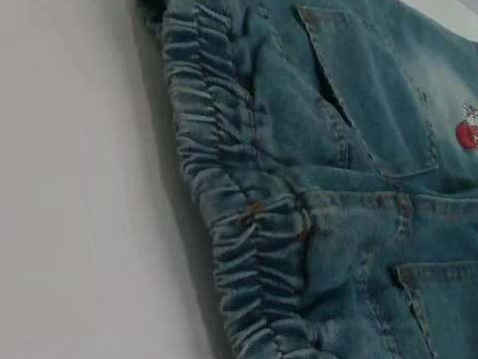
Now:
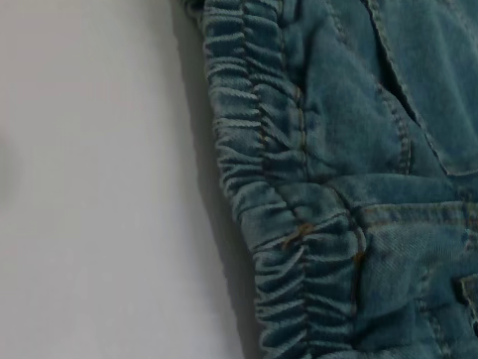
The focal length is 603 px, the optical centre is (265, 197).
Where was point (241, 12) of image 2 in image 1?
[195, 24]
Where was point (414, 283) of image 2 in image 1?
[354, 264]
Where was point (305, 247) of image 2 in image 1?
[257, 224]
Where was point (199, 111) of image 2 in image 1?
[159, 110]
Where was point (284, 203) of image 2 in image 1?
[237, 187]
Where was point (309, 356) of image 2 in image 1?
[265, 321]
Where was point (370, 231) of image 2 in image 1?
[313, 212]
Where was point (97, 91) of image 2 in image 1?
[68, 87]
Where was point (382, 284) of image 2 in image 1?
[326, 260]
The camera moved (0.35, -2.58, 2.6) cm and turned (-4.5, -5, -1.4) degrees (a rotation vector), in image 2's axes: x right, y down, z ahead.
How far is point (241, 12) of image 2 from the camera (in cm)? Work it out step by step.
Match in image 1: (195, 24)
Lens distortion: small
Without the rotation = (195, 24) rotated by (4.5, 5, 1.4) degrees = (252, -28)
Disparity in y = -28 − 12 = -40 px
Pixels from centre = -28 − 197 = -225 px
Depth = (focal length × move down − pixels from centre × move ahead) / disparity = (603 × (-2.58) − (-225) × 2.6) / (-40) = (-1555.74 − (-585)) / (-40) = -970.74 / (-40) = 24.3 cm
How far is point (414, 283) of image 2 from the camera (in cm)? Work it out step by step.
Match in image 1: (354, 264)
Lens distortion: small
Without the rotation = (354, 264) rotated by (4.5, 5, 1.4) degrees = (407, 220)
Disparity in y = 220 − 283 = -63 px
Pixels from centre = 220 − 197 = 23 px
Depth = (focal length × move down − pixels from centre × move ahead) / disparity = (603 × (-2.58) − 23 × 2.6) / (-63) = (-1555.74 − 59.8) / (-63) = -1615.54 / (-63) = 25.6 cm
